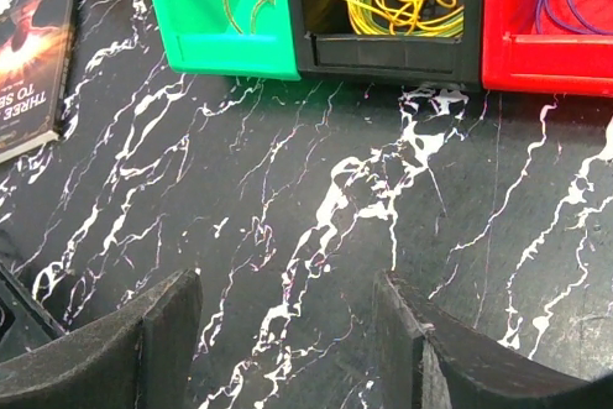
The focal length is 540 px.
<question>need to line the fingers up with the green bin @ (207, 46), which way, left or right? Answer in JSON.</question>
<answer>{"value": "left"}</answer>
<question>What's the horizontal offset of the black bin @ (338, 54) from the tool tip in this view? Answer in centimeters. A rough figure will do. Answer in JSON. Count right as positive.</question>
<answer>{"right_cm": 3}</answer>
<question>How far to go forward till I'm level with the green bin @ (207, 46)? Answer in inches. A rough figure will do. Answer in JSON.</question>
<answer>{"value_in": 10}</answer>
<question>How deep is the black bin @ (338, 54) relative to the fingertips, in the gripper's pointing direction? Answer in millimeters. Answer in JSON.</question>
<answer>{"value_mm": 208}</answer>
